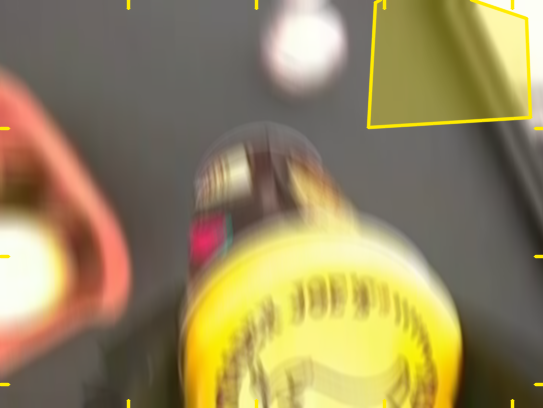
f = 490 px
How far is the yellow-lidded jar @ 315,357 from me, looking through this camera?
~79 millimeters
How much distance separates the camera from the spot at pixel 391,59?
~344 millimeters
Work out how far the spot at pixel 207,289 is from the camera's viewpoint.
~80 millimeters
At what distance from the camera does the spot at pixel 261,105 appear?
~335 millimeters
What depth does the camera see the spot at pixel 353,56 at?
~341 millimeters
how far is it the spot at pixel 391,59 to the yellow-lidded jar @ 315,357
~303 millimeters
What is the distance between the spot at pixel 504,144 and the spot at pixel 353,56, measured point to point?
~124 millimeters
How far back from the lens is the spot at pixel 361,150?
~346 millimeters
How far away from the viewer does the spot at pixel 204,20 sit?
~326 millimeters
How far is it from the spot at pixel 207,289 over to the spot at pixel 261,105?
~267 millimeters
